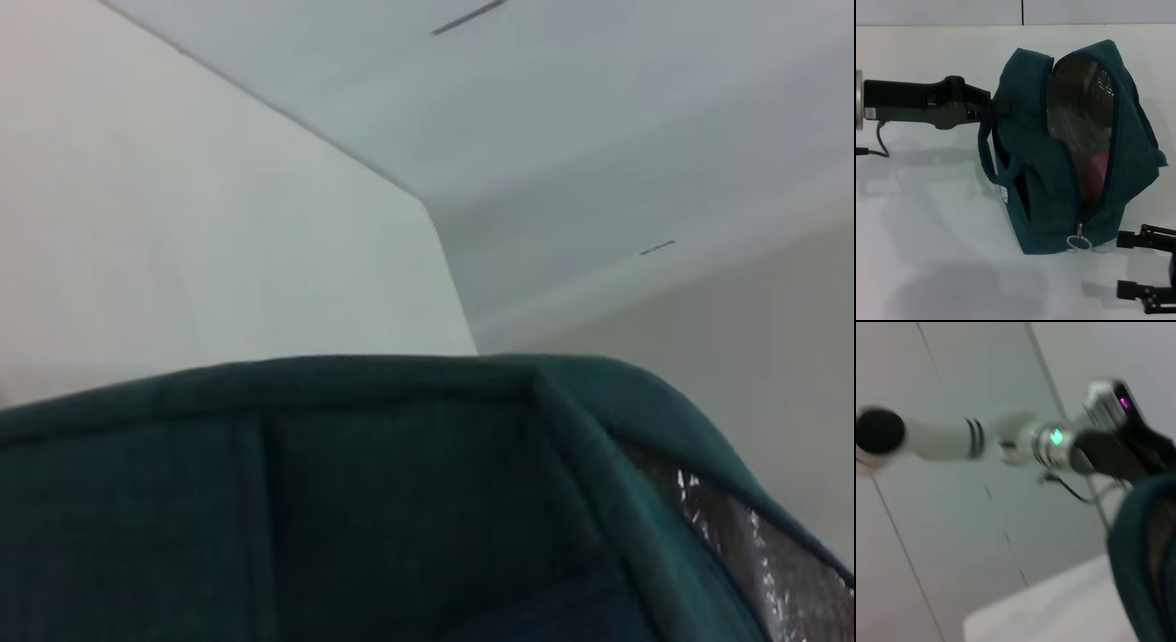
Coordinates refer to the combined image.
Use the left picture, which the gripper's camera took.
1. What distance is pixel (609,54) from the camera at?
about 688 mm
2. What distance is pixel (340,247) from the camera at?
about 640 mm
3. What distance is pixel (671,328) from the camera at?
about 1452 mm
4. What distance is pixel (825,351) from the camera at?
about 1403 mm
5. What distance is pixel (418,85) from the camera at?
about 646 mm
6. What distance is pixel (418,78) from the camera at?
about 638 mm
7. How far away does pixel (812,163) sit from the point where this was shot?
about 1070 mm
